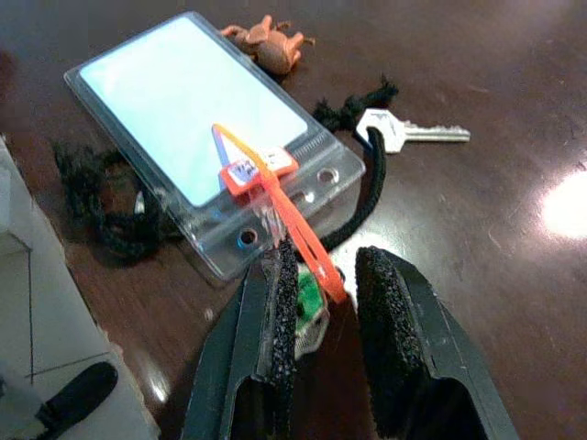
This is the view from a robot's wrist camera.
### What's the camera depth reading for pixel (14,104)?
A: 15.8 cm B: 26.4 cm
A: 15.8 cm

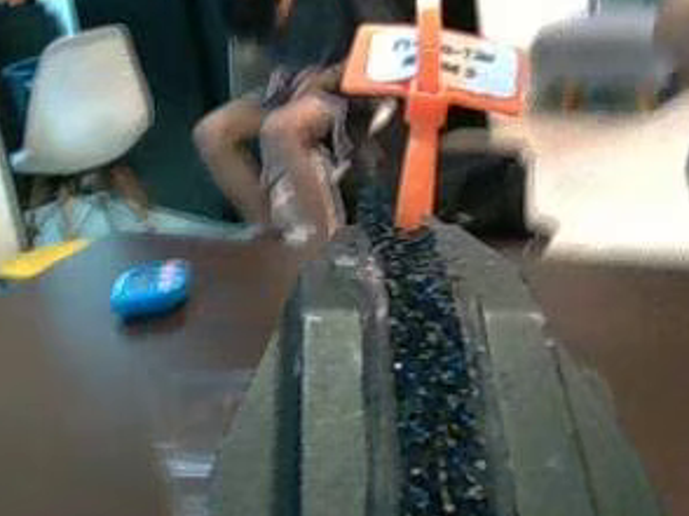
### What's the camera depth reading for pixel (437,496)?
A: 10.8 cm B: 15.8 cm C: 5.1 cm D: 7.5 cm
D: 7.5 cm

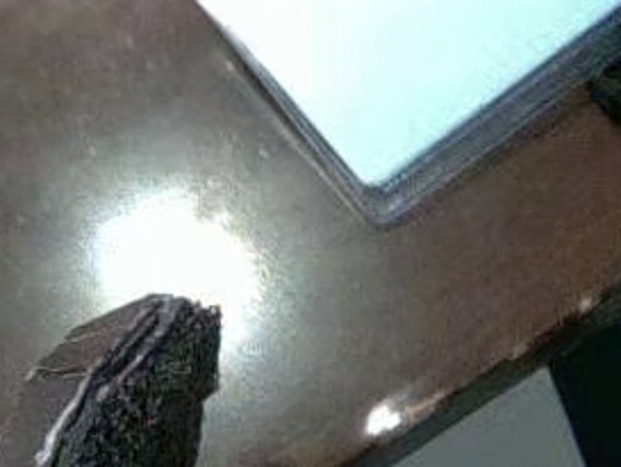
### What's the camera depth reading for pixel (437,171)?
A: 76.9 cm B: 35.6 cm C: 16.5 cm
C: 16.5 cm

